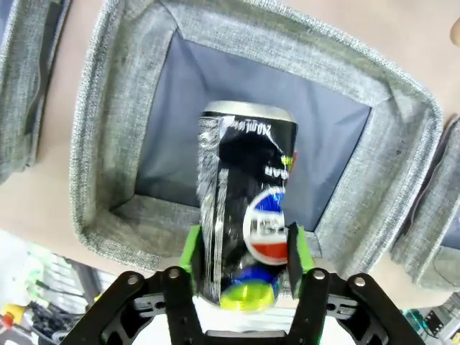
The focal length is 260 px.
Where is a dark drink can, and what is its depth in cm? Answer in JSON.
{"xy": [246, 139], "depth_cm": 11.1}
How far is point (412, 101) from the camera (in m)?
0.199
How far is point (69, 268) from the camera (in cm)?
45.1
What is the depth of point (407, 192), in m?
0.206
